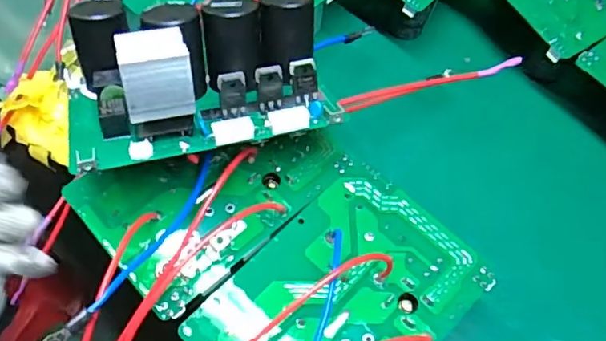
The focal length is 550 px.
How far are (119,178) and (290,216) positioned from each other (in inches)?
4.32

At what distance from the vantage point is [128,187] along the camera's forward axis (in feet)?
1.106

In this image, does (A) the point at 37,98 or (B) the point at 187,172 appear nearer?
(B) the point at 187,172

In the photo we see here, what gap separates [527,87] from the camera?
18.13 inches

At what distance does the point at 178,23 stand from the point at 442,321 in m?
0.225

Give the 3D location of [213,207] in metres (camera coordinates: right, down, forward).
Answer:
(-0.056, 0.023, 0.338)

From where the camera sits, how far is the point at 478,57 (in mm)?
473

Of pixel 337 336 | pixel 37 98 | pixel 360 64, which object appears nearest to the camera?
pixel 337 336

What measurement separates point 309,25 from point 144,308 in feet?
0.642

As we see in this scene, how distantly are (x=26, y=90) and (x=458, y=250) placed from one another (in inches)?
13.04

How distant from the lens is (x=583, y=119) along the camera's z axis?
1.450ft

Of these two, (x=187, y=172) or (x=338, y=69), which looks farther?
(x=338, y=69)

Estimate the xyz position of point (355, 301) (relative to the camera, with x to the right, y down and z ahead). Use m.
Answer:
(0.030, 0.075, 0.316)

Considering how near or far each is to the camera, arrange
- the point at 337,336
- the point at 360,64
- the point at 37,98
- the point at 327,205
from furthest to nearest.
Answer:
1. the point at 360,64
2. the point at 37,98
3. the point at 327,205
4. the point at 337,336

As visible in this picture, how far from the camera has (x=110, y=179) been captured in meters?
0.336

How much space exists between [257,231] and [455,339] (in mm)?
146

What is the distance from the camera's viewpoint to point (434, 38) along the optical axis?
0.487 m

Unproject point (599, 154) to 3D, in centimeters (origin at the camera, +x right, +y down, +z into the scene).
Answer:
(23.0, -1.2, 43.8)

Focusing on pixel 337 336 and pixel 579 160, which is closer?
pixel 337 336

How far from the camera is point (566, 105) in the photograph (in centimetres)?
44.8

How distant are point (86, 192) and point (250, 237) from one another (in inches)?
4.15

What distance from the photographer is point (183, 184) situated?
0.344 m

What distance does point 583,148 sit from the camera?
0.445 meters
